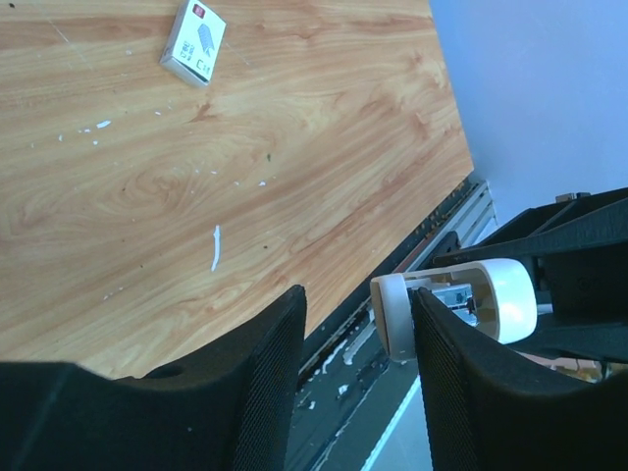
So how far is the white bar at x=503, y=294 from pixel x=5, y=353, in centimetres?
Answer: 23.5cm
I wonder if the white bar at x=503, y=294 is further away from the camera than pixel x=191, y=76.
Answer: no
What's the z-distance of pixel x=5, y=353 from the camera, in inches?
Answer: 8.8in
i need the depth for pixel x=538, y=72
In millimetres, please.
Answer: 649mm
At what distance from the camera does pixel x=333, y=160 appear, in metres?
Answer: 0.432m
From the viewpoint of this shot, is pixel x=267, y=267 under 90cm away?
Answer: yes
